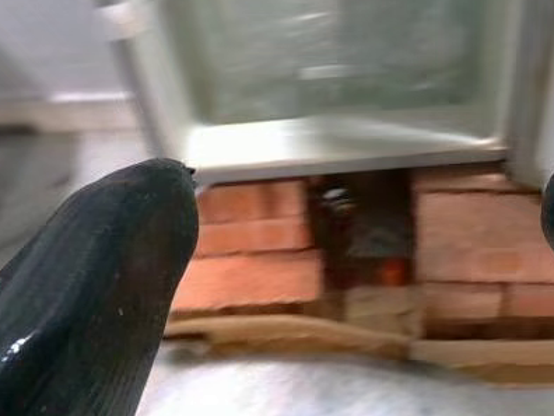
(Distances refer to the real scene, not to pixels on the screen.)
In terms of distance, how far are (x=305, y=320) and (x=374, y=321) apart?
4.03 inches

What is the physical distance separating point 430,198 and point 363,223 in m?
0.225

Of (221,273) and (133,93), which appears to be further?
(221,273)

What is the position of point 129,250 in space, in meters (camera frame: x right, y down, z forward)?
(-0.018, 0.005, 0.074)

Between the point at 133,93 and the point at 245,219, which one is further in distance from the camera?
the point at 245,219

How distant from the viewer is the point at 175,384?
78.4 cm

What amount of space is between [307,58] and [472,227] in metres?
0.292

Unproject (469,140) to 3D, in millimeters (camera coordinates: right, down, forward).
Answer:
(240, -83, 685)

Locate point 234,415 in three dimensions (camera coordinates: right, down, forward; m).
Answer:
(-0.050, 0.256, 0.741)

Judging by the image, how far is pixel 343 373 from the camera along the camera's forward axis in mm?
758

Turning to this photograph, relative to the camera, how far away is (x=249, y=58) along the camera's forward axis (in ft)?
2.337

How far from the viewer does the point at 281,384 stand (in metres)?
0.761

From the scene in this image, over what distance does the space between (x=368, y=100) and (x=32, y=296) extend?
717mm

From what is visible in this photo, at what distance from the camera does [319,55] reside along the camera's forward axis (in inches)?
27.93

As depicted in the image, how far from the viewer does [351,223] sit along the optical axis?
92.1 centimetres

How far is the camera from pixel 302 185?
0.755m

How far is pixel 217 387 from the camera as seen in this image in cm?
77.3

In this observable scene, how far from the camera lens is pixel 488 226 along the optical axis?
0.648m

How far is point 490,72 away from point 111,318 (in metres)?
0.664
